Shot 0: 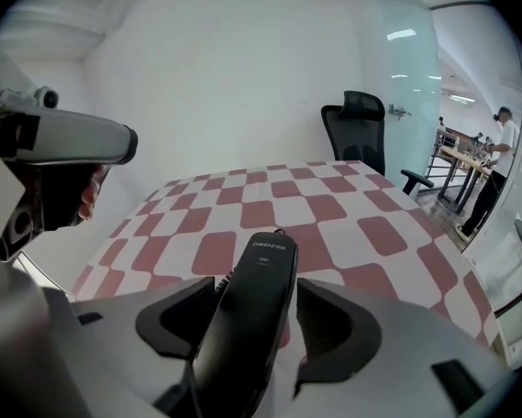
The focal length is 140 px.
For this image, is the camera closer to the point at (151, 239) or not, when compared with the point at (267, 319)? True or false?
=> False
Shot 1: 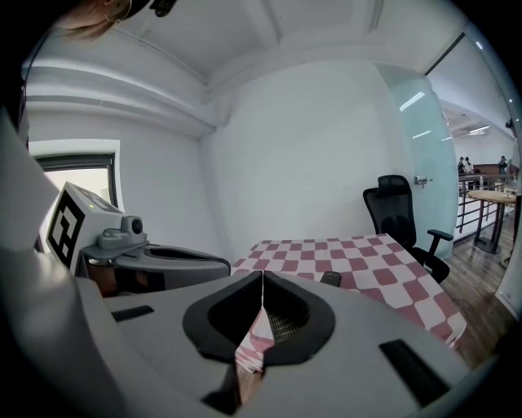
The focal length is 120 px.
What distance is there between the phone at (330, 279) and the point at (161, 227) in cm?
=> About 134.9 centimetres
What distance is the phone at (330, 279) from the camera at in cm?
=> About 29.3 centimetres
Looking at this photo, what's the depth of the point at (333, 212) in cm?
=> About 110.0 centimetres
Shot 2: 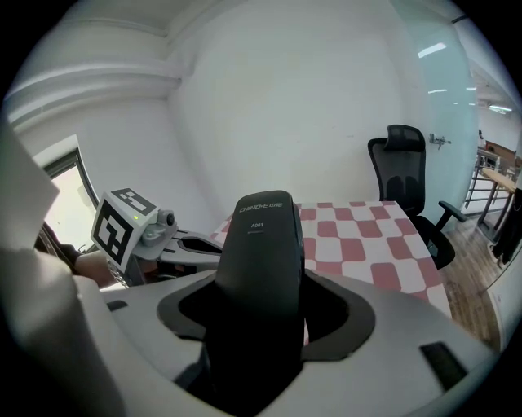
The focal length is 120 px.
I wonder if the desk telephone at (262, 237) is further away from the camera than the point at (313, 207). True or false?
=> False
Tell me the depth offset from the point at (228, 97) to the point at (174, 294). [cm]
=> About -76.1 centimetres
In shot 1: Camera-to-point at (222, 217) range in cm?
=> About 159.2 centimetres
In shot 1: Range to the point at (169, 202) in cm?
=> About 109.9 centimetres
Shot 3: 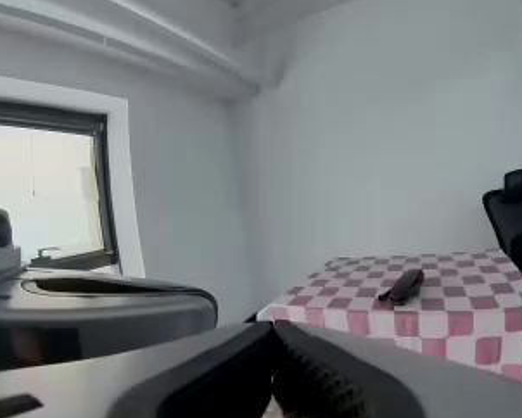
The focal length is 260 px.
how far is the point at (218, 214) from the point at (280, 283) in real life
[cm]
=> About 76.7 centimetres
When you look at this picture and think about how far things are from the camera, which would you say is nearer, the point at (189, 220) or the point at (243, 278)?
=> The point at (189, 220)
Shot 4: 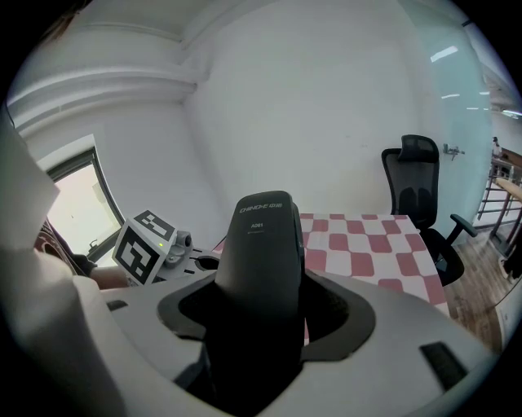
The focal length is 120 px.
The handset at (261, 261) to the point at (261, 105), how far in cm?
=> About 116.1 centimetres
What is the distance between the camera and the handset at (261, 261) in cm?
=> About 8.0 centimetres
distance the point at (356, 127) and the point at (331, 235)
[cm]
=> About 83.3 centimetres
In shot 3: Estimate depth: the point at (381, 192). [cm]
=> About 164.1 centimetres
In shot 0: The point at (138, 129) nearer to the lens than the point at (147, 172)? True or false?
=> True
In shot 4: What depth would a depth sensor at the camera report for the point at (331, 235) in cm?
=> About 40.9 centimetres
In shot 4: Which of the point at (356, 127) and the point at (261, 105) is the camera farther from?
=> The point at (261, 105)
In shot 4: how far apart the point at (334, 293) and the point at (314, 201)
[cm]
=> About 110.5 centimetres
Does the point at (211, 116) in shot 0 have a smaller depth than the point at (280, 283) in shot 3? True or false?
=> True
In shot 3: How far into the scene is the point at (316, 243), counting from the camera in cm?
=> About 192.2 centimetres
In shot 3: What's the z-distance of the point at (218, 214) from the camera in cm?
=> About 198.6 centimetres
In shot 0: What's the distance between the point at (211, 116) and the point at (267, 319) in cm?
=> About 104.4 centimetres
